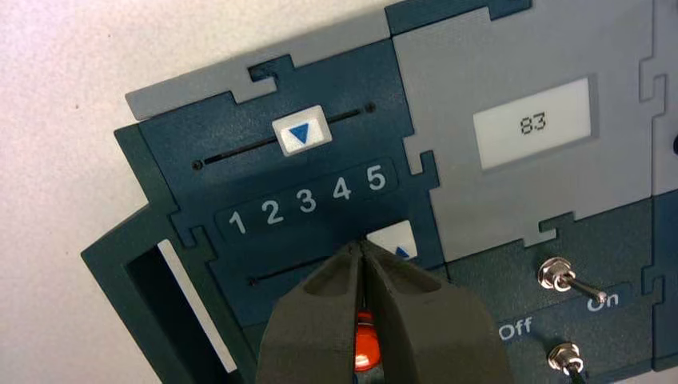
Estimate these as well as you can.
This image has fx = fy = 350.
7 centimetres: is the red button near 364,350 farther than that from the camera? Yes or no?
yes
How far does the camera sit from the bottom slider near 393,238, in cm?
about 15.0 centimetres
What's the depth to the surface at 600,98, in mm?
about 141 millimetres
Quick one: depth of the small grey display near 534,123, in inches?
about 5.6 inches
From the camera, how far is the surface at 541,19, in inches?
about 5.1 inches
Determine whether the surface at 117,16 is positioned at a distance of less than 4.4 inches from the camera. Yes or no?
no
